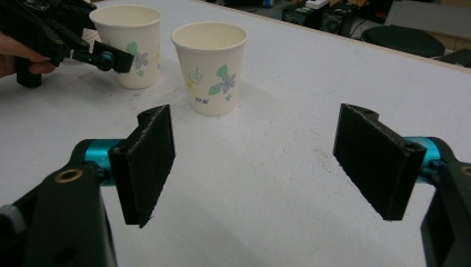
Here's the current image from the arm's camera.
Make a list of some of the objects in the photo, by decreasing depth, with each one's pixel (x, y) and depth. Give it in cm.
1. black round stool: [413, 41]; 99.1 cm
2. white paper cup: [132, 29]; 24.9 cm
3. white paper cup: [210, 55]; 21.0 cm

